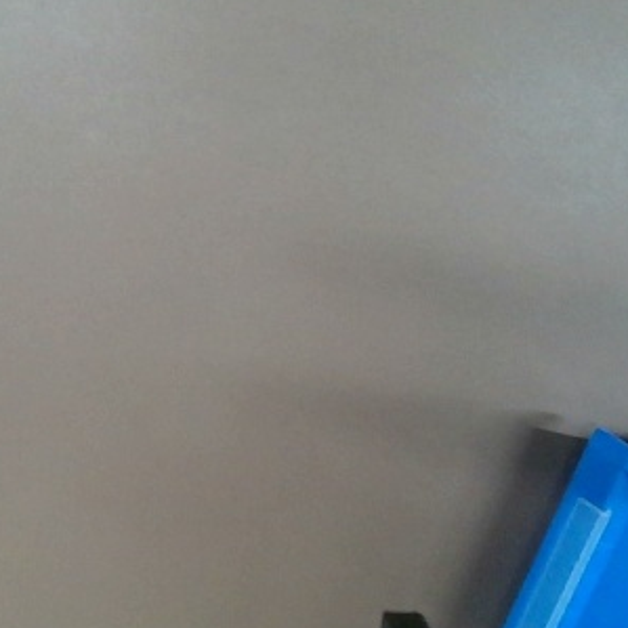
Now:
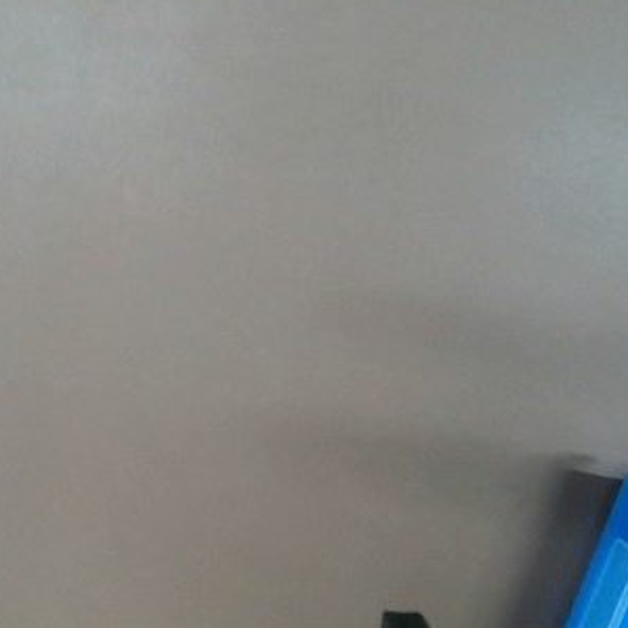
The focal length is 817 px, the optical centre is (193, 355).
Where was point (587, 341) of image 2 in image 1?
[558, 298]
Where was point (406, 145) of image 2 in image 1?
[383, 91]
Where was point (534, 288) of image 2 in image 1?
[508, 244]
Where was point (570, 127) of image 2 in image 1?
[552, 76]
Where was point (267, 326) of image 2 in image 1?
[234, 277]
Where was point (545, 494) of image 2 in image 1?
[510, 452]
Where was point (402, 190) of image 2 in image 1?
[377, 138]
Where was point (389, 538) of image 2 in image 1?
[353, 494]
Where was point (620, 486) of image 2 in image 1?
[585, 445]
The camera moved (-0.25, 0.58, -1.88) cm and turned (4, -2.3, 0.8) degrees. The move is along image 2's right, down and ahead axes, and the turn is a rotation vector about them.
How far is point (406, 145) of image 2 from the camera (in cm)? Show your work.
Match in image 1: (383, 91)
Lens distortion: small
Without the rotation = (383, 91) rotated by (-4, 2.3, -0.8) degrees = (410, 148)
Parallax in x = 410 - 406 = 4 px, too small to triangulate
Depth ≈ 55.6 cm
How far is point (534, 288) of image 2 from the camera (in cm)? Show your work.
Match in image 1: (508, 244)
Lens distortion: small
Without the rotation = (508, 244) rotated by (-4, 2.3, -0.8) degrees = (543, 296)
Parallax in x = 543 - 534 = 9 px, too small to triangulate
Depth ≈ 57.0 cm
